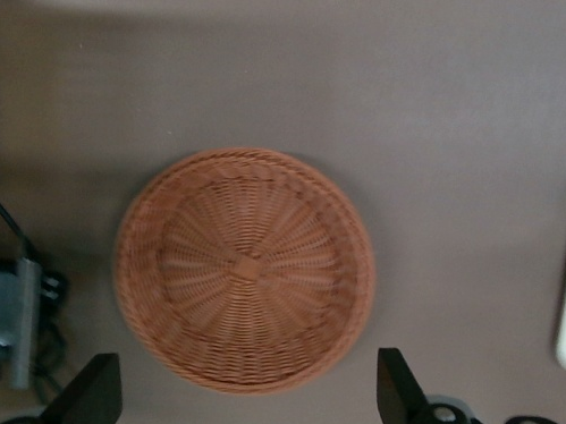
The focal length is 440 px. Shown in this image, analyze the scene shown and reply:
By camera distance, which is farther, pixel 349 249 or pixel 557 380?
pixel 557 380

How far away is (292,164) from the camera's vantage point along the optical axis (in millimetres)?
471

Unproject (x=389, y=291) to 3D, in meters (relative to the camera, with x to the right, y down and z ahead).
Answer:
(0.134, 0.100, 0.547)

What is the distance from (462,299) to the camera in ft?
1.780

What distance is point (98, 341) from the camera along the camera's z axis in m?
0.589

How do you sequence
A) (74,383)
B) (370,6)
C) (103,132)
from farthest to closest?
(103,132) → (370,6) → (74,383)

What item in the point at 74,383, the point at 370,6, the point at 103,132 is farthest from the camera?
the point at 103,132

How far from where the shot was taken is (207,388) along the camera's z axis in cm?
53.4

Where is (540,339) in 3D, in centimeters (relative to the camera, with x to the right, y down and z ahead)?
(33.1, 16.4, 54.5)

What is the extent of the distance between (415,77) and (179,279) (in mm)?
371

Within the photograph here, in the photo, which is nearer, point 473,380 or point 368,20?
point 368,20

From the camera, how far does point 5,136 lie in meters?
0.544

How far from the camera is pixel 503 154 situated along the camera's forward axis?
504 millimetres

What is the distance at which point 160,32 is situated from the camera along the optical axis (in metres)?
0.507

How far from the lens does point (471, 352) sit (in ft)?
1.822

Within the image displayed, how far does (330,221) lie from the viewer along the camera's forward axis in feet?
1.670

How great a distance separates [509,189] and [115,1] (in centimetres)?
50.9

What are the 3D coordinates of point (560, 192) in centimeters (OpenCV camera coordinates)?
(33.5, -2.4, 50.7)

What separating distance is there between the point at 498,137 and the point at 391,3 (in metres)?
0.198

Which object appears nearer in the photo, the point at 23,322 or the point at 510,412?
the point at 23,322

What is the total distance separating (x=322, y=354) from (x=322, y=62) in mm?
339

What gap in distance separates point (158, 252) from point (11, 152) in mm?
213

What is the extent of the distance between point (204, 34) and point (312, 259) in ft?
0.949
